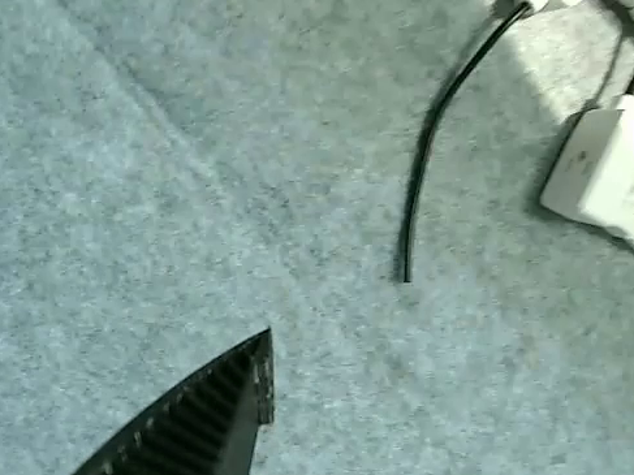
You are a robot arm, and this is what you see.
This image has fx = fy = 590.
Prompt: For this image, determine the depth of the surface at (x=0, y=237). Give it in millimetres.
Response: Estimated at 231 mm.

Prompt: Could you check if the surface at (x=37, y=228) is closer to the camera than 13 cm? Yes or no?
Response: no

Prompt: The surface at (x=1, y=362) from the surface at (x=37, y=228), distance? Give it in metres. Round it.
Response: Roughly 0.06 m.

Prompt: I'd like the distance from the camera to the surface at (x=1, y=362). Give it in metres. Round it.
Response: I'd estimate 0.24 m.

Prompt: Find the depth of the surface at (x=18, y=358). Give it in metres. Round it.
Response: About 0.24 m from the camera.

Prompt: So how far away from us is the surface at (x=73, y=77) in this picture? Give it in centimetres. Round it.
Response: The depth is 23 cm.

